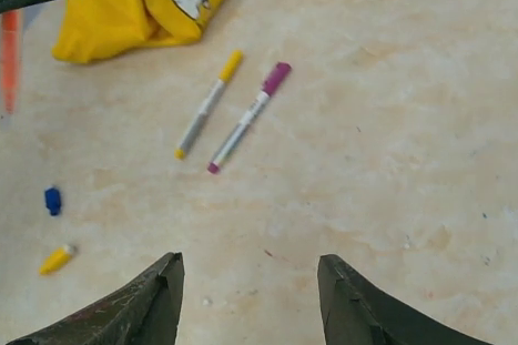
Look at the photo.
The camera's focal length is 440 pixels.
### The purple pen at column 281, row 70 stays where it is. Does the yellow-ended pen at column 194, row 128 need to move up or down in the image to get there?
Up

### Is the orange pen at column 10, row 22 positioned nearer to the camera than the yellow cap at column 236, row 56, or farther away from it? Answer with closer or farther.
Closer

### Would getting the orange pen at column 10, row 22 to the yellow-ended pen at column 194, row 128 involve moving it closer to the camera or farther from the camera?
Farther

